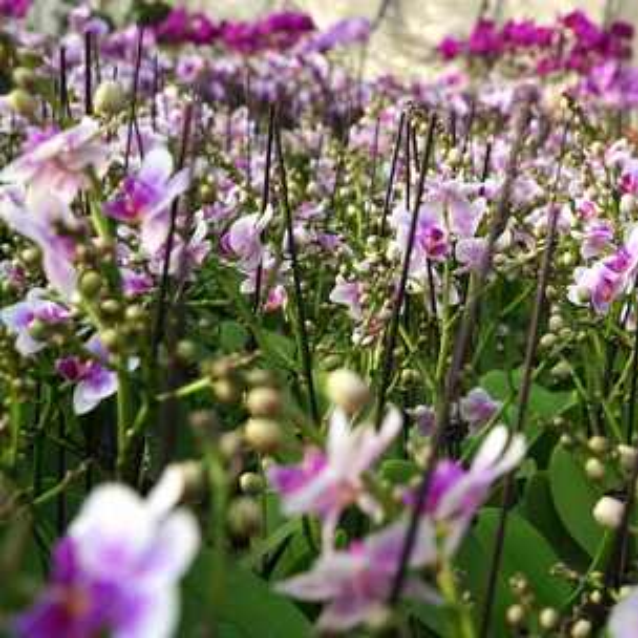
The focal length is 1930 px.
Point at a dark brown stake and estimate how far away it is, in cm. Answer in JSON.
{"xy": [456, 362], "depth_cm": 75.9}
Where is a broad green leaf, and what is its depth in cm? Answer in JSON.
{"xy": [576, 500], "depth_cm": 117.1}
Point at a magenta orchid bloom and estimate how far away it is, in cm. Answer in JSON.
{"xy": [364, 578], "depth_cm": 66.7}
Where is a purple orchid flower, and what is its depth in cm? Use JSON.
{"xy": [334, 471], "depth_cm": 65.9}
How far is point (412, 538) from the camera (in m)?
0.660
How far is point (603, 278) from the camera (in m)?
1.164
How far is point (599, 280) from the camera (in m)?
1.162
